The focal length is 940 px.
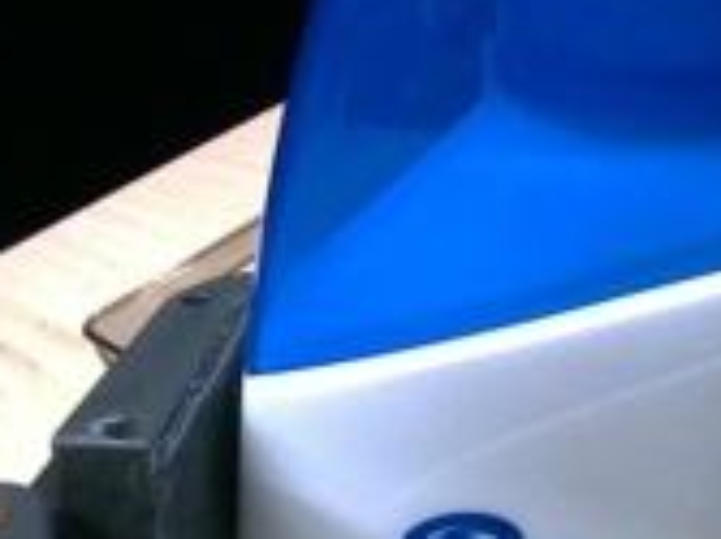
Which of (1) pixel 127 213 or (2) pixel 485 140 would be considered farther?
(1) pixel 127 213

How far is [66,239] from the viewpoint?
624 mm

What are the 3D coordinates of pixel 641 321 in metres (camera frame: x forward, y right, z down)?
(0.063, 0.019, 0.004)

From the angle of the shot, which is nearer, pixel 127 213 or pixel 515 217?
pixel 515 217

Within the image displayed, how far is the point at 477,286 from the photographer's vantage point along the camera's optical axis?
6.7 cm

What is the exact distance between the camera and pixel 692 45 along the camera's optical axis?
0.059 m

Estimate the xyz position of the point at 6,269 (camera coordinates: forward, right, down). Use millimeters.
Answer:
(609, -220, 0)

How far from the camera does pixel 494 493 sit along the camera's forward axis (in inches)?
2.73

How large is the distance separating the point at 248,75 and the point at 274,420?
1.324 meters

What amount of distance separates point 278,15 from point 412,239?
4.440 ft

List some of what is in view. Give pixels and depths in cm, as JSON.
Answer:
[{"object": "bottle", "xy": [610, 398], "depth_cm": 6.5}]

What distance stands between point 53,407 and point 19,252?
19.7cm

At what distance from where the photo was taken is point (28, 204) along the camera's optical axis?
46.91 inches

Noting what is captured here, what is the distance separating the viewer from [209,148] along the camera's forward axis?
2.298 feet

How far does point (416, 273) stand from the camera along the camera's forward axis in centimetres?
6.8

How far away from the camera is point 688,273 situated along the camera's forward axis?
63 millimetres
